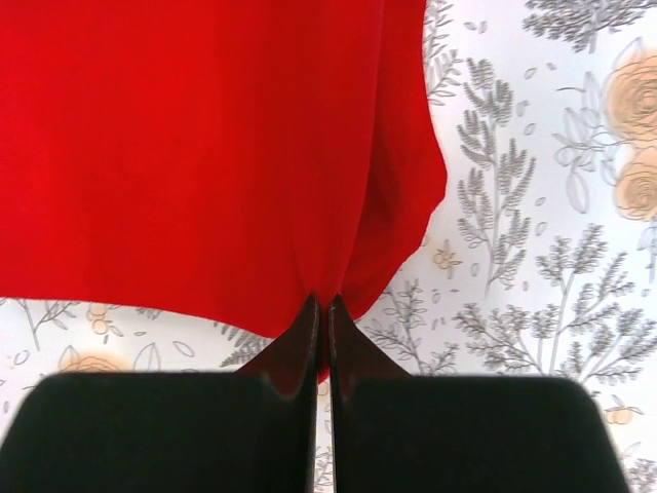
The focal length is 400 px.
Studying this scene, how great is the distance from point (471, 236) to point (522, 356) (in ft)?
0.230

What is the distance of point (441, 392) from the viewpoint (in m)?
0.033

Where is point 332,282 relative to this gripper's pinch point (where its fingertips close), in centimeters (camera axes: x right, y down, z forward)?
(0.3, -0.7, 0.5)

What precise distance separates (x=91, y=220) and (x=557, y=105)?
22.6 centimetres

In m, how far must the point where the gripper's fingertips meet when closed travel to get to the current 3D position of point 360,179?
0.051

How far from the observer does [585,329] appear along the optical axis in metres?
0.205

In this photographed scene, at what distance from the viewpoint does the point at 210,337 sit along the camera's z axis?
0.212 meters

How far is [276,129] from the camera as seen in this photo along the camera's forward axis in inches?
6.80

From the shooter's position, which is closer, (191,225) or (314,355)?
(314,355)

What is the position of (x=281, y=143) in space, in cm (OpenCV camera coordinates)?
(-2.0, -4.6, 17.2)

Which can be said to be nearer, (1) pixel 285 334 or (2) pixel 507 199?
(1) pixel 285 334

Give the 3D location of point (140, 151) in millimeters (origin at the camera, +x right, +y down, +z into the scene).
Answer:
(-87, -46, 185)

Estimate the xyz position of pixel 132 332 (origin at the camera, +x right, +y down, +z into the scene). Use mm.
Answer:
(-104, 43, 213)

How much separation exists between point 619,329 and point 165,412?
0.782 feet

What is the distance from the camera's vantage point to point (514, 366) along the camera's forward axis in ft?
0.689

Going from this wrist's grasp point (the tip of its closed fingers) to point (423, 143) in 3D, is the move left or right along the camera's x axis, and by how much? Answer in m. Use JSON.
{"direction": "right", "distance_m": 0.043}

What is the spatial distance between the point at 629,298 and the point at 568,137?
0.088 m

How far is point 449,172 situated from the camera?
192 millimetres

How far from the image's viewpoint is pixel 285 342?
98 mm

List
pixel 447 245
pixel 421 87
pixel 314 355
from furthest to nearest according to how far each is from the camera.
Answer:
pixel 447 245 > pixel 421 87 > pixel 314 355

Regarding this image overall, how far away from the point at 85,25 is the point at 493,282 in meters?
0.222

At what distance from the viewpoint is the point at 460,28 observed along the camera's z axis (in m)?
0.180

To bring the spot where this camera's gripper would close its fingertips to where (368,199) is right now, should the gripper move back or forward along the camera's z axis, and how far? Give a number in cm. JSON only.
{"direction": "forward", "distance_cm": 3.3}

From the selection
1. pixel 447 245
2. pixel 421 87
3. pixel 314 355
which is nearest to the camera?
pixel 314 355

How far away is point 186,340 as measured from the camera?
21.3 centimetres
